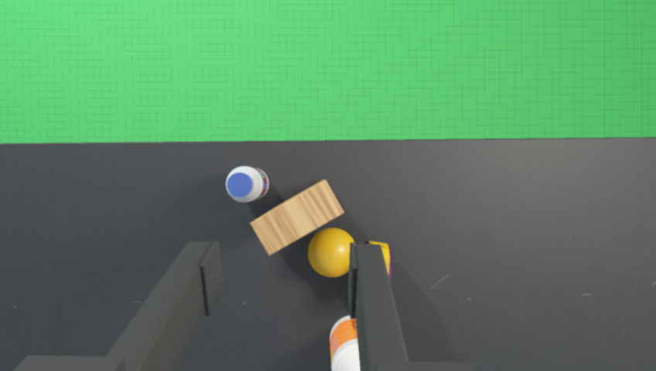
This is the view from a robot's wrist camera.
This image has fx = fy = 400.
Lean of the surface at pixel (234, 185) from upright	90°
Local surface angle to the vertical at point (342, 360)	36°
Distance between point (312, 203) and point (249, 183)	15.6 cm
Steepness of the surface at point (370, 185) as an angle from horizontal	0°
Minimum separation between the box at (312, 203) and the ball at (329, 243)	2.6 cm
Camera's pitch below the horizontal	89°
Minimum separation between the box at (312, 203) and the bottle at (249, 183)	2.5 cm
